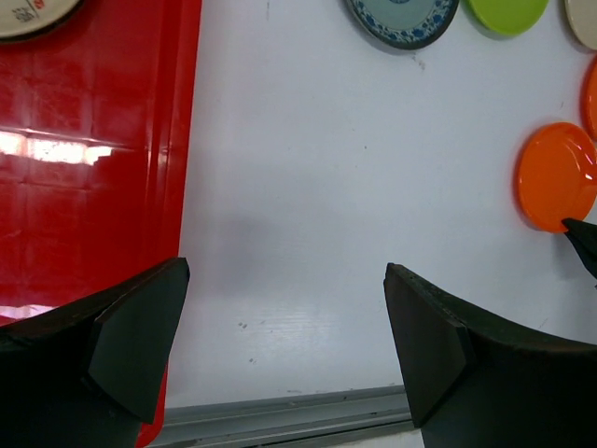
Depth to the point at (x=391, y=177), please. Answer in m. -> 0.408
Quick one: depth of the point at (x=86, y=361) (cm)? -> 8.1
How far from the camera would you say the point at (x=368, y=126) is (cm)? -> 38.6
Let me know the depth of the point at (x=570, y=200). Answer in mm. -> 538
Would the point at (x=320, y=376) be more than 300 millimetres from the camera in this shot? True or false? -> true
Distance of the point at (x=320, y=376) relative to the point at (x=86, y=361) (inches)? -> 14.4
